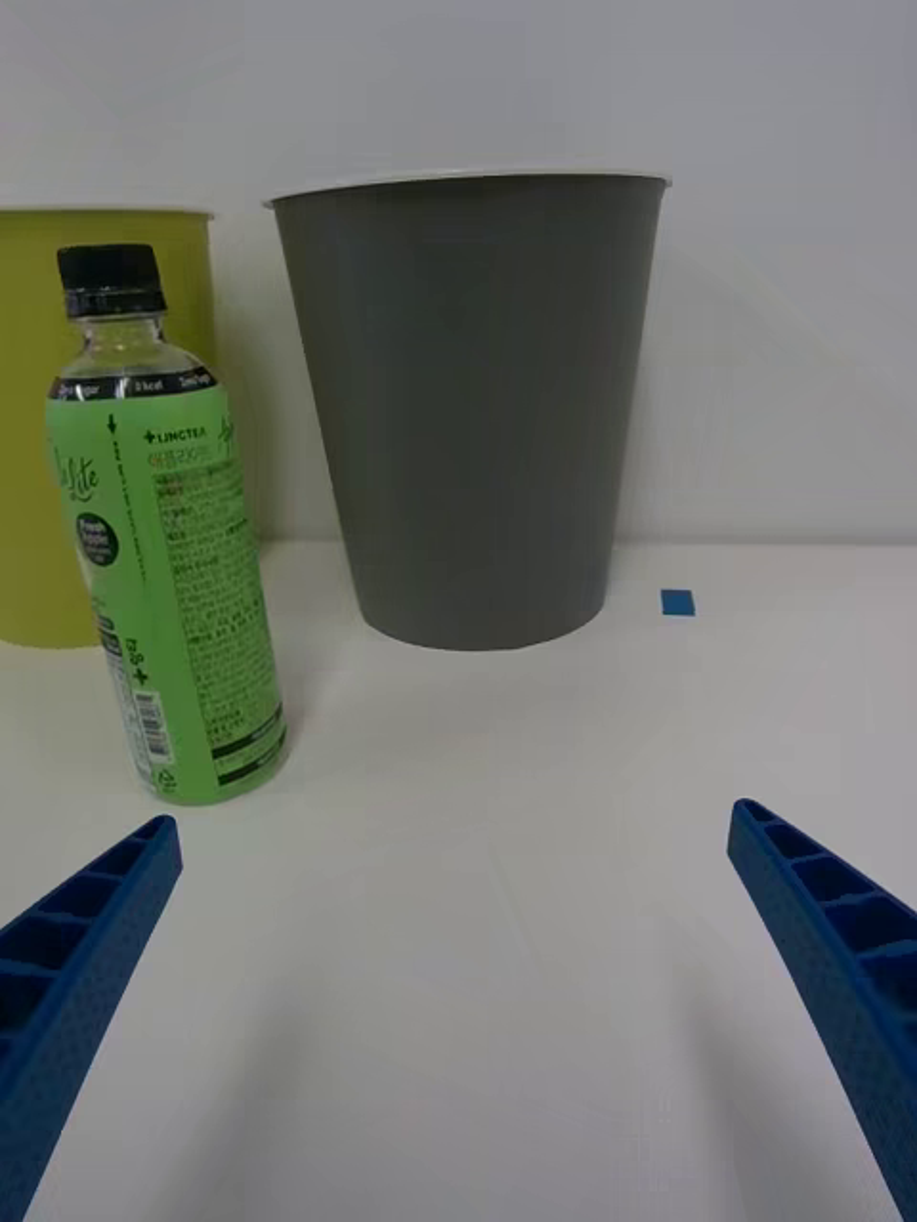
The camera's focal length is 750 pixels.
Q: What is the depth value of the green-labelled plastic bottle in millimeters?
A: The camera is separated from the green-labelled plastic bottle by 258 millimeters.
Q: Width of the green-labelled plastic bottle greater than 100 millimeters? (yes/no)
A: no
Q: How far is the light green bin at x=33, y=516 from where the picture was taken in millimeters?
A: The camera's distance to the light green bin at x=33, y=516 comes out to 406 millimeters.
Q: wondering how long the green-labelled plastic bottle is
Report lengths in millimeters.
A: Lengthwise, the green-labelled plastic bottle comes in at around 206 millimeters.
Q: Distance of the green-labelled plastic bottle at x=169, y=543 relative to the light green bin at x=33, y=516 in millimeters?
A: The Euclidean distance from the light green bin at x=33, y=516 to the green-labelled plastic bottle measures 201 millimeters.
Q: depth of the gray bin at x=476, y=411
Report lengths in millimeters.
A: Seen from the camera, the gray bin at x=476, y=411 lies at a depth of 354 millimeters.
